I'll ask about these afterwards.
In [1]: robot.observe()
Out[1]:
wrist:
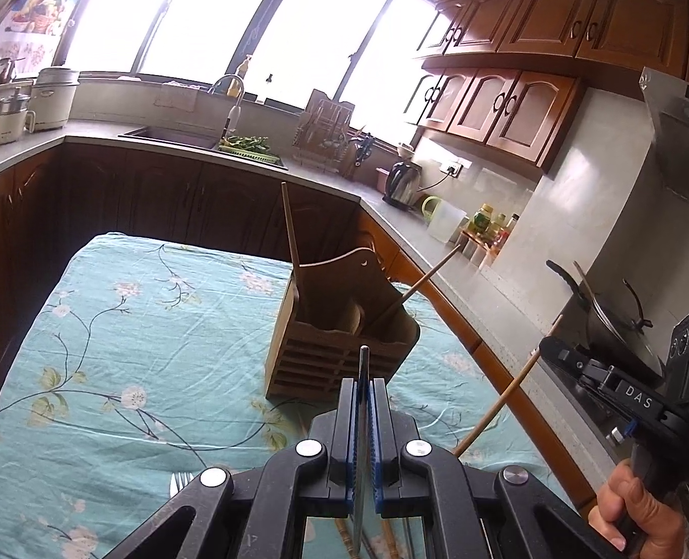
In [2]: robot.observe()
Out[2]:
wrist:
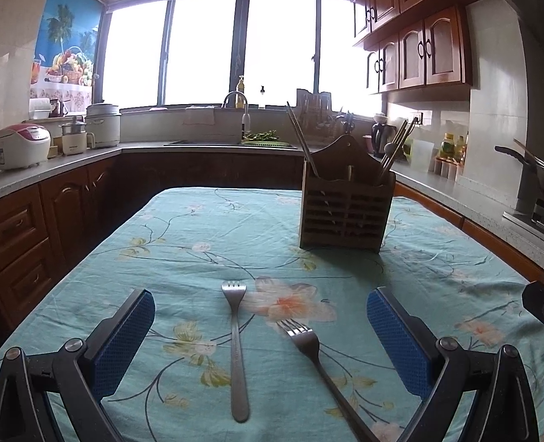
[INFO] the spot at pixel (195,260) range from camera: 33.0 centimetres.
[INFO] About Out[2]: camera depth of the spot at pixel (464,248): 36.3 centimetres.
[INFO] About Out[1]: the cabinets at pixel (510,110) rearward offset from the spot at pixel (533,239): 15.4 centimetres.
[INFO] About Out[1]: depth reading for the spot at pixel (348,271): 36.3 centimetres.
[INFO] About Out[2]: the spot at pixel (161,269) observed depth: 29.8 centimetres.
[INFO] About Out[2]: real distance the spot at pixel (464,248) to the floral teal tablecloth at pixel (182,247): 46.0 centimetres.
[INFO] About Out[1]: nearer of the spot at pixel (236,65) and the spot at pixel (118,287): The spot at pixel (118,287).
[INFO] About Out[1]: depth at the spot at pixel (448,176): 183.2 centimetres.
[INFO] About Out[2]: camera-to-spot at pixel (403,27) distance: 124.8 centimetres.
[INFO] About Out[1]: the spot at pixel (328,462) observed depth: 7.4 centimetres.
